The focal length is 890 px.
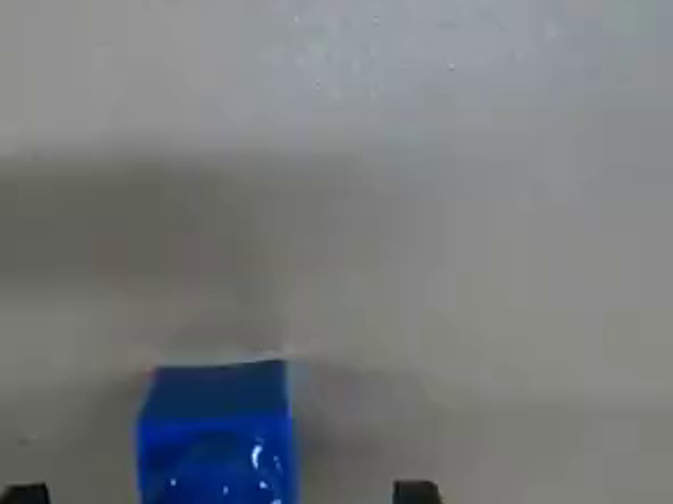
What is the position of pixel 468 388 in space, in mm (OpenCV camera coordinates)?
(31, 32, 212)

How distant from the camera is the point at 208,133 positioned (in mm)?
197

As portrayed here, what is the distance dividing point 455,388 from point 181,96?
3.66 inches

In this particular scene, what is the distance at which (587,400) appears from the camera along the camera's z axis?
0.705 ft

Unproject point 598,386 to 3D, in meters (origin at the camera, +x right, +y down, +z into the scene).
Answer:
(0.061, 0.031, 0.215)

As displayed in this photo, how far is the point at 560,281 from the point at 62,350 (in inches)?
4.58

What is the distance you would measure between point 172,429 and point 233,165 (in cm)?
6.3

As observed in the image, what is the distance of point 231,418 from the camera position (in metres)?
0.167

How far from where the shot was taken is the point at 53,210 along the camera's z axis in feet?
0.646

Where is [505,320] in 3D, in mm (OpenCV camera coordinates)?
(39, 16, 210)

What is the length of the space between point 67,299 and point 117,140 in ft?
0.127

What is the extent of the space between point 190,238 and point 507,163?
0.074 meters

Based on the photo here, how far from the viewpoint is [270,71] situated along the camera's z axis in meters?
0.196

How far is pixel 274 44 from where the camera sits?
0.195 m

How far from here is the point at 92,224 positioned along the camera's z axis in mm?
198

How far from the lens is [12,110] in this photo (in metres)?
0.193

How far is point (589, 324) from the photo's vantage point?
0.212 m
